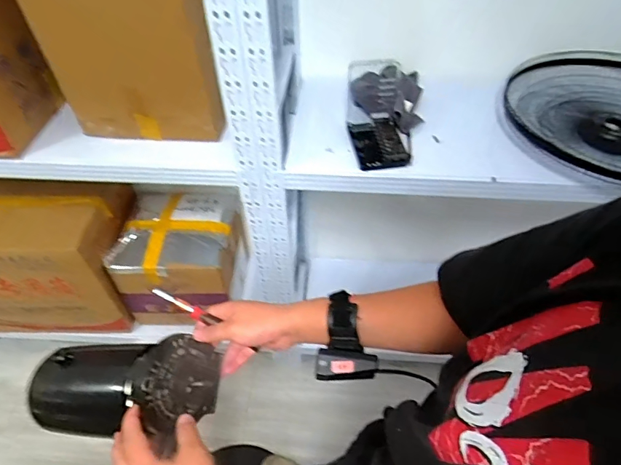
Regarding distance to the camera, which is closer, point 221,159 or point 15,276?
point 221,159

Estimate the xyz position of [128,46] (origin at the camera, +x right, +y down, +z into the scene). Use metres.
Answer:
(-0.336, -0.345, 0.819)

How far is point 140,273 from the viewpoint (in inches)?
52.41

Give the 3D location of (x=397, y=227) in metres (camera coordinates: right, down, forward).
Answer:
(0.326, -0.018, 1.616)

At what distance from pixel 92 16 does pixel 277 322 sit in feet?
2.142

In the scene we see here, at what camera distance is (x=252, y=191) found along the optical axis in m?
0.972

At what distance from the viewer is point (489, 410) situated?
0.276 meters

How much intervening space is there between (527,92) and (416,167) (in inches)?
16.73

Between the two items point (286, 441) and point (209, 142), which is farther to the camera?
point (286, 441)

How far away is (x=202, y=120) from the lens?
954 millimetres

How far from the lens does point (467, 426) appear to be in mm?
287

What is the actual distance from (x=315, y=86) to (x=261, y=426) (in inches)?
42.79

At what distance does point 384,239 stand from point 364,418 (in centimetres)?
63.7

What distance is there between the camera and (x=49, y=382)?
0.532 meters

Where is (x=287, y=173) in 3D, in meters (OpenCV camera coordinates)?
(-0.047, -0.125, 0.931)

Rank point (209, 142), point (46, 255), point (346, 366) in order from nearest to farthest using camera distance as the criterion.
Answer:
1. point (346, 366)
2. point (209, 142)
3. point (46, 255)

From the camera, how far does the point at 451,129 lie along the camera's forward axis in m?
0.994

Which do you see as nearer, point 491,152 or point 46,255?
point 491,152

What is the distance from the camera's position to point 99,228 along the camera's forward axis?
50.40 inches

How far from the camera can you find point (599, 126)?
1.002 meters

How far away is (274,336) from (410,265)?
129.8cm

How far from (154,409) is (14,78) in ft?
2.604

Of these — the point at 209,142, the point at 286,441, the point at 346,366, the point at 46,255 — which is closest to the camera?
the point at 346,366
